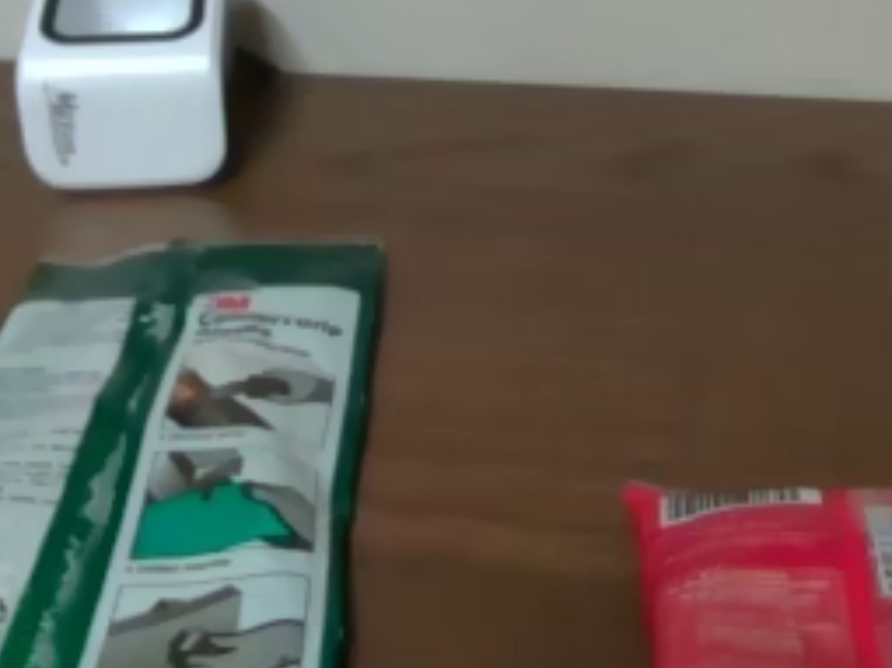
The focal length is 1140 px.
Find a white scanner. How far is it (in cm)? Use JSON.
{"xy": [124, 57], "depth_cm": 47.3}
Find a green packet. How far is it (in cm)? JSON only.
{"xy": [117, 529], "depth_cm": 31.5}
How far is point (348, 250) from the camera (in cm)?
45.8
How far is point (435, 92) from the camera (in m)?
0.606
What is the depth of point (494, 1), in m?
0.585
